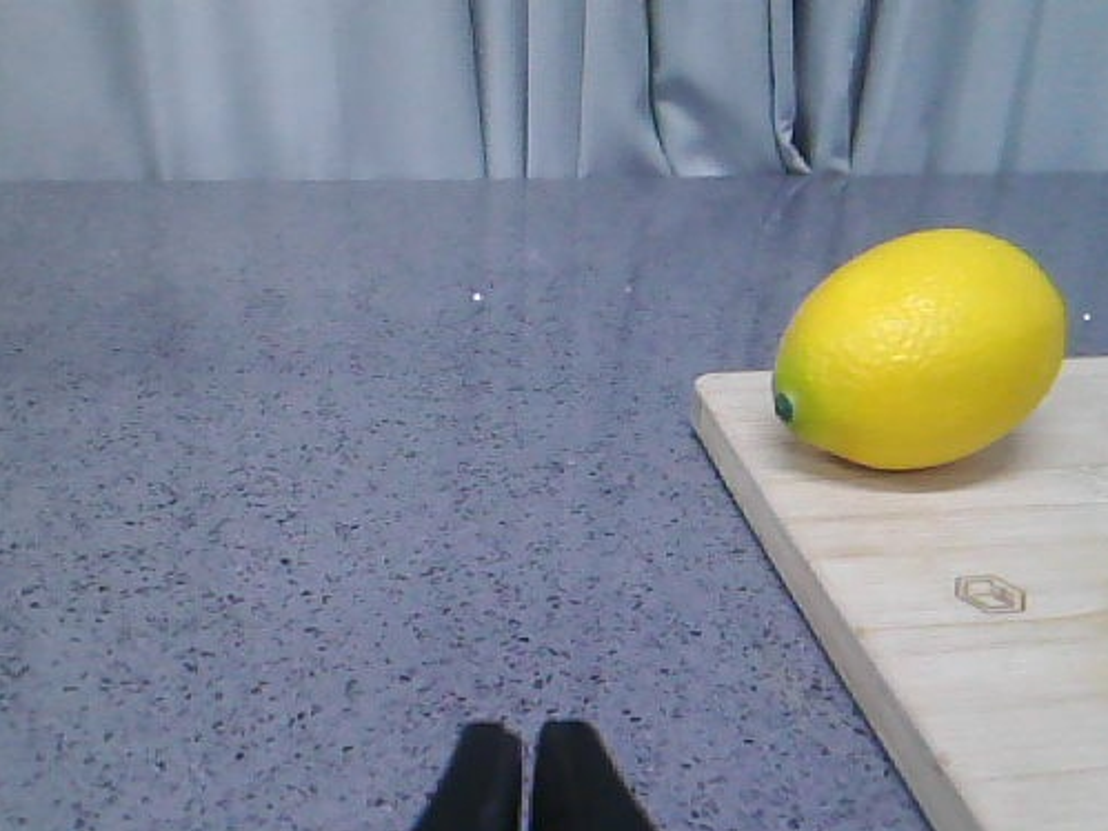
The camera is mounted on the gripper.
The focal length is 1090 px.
What does the lemon measure across in centimeters? Round it. Answer: Approximately 8 centimetres.
